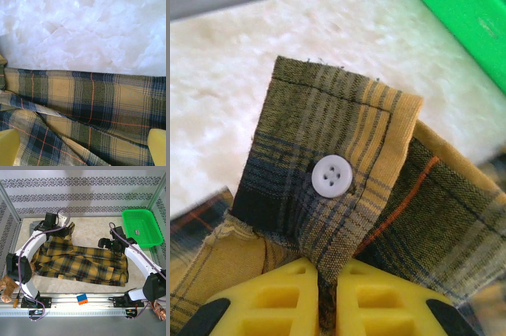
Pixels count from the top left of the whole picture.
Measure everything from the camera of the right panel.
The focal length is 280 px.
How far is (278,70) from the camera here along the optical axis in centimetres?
8.4

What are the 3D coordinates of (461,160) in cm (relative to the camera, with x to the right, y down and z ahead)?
(3.3, -0.2, 7.6)

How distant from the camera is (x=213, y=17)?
1.184 feet

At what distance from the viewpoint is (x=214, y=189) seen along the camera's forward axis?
28.3 centimetres

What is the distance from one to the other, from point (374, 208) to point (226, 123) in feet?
0.936

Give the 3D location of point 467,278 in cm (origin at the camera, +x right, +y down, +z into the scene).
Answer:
(3.5, 3.0, 7.6)

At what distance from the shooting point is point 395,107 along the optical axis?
0.234ft

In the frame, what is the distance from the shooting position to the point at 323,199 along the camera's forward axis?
2.98 inches

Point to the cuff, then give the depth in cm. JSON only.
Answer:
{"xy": [316, 161], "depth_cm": 7.8}

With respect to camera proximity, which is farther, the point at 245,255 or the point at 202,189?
the point at 202,189

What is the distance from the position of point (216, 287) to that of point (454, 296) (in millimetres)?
69

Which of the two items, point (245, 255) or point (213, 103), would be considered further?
point (213, 103)

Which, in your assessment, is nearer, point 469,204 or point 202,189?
point 469,204

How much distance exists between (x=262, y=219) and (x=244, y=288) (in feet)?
0.072

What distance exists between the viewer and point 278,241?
8.3cm

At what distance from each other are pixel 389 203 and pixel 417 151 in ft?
0.057

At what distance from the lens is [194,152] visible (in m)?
0.291

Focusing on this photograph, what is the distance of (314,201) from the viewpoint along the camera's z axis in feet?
0.251
